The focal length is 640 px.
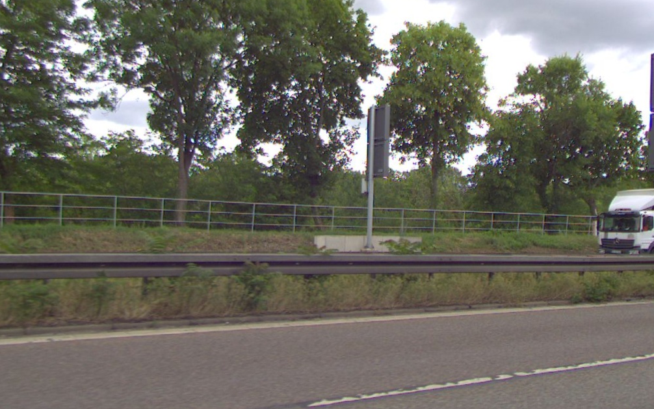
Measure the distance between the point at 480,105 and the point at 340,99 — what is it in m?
8.72

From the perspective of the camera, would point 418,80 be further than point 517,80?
No

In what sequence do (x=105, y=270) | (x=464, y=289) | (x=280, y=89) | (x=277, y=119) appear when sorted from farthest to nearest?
(x=280, y=89) > (x=277, y=119) > (x=464, y=289) > (x=105, y=270)

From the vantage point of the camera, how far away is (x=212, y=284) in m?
9.15

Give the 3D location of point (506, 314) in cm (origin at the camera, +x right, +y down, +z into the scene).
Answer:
(281, 165, 1005)

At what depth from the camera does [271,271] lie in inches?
380

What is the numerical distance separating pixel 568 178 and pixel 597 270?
3325 cm

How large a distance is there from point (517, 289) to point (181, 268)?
6548 mm

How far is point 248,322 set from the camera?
8755 millimetres

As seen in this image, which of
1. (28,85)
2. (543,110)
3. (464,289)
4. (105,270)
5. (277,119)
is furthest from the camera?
(543,110)

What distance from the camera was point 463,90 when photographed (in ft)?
122

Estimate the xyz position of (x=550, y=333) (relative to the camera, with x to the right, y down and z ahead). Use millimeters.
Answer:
(2955, 1641, 8521)

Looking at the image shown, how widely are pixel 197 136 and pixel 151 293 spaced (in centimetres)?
2245

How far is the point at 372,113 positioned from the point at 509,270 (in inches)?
671

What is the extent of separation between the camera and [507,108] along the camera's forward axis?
138 feet

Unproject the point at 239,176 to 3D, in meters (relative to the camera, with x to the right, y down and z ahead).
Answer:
(-4.72, -1.45, 34.36)

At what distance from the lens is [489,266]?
1217 centimetres

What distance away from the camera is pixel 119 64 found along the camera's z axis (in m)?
31.4

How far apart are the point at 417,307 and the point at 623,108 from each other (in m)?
39.6

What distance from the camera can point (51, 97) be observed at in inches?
1222

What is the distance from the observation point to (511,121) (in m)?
41.3

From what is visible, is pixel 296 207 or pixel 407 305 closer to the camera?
pixel 407 305

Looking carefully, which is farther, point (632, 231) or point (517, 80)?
point (517, 80)
